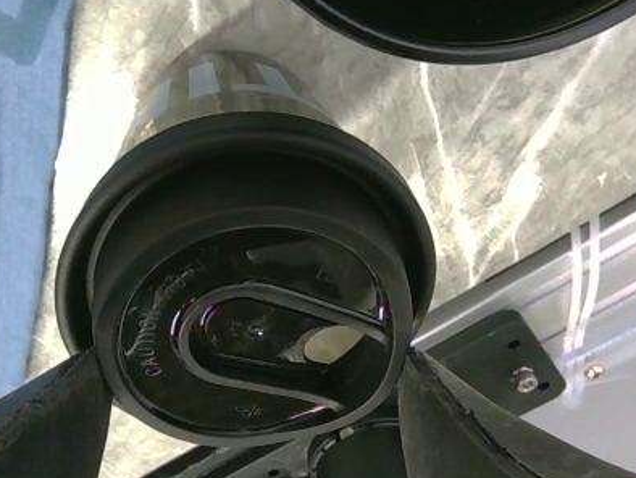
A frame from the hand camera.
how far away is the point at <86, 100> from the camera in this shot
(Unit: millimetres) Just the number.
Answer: 210
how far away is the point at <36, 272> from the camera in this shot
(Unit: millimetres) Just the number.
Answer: 236
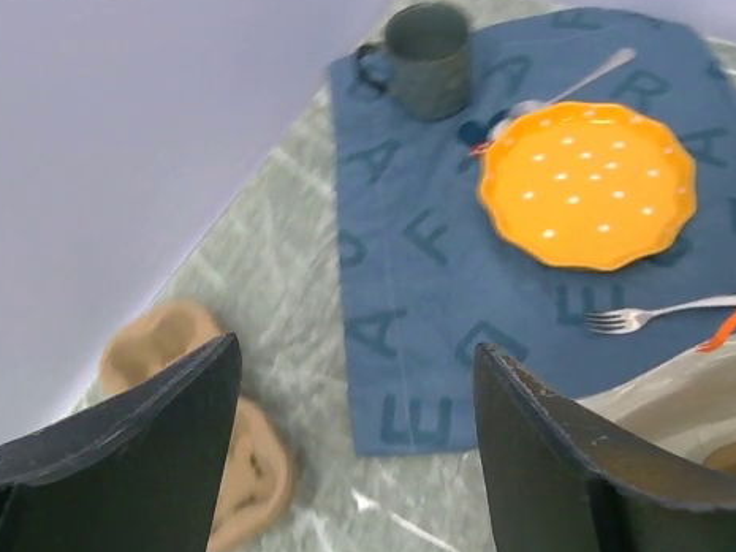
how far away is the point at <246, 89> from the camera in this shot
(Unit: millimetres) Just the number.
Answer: 635
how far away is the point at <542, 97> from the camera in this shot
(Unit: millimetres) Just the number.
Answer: 663
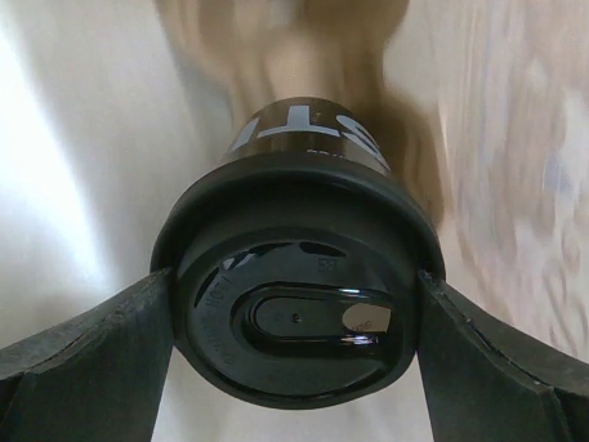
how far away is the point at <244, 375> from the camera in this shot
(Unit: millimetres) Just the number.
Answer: 154
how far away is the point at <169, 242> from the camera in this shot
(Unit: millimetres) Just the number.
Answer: 144
